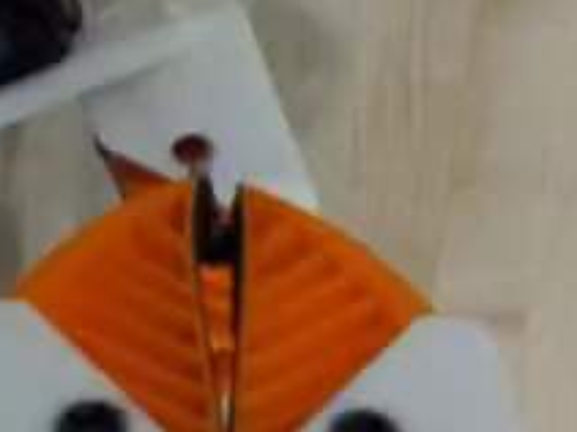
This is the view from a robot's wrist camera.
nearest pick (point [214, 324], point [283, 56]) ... point [214, 324]
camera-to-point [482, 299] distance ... 18.1 inches
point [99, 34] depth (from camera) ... 7.9 inches
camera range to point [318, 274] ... 6.9 inches
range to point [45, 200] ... 16.0 inches
